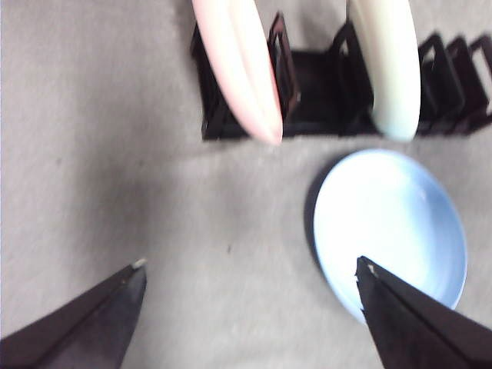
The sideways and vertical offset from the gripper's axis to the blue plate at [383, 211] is 16 cm to the right and 11 cm down.
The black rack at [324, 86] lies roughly 36 cm from the fingertips.
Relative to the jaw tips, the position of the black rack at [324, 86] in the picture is higher.
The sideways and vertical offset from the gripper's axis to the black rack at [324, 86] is 9 cm to the right and 3 cm up.
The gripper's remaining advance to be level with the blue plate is 28 cm.
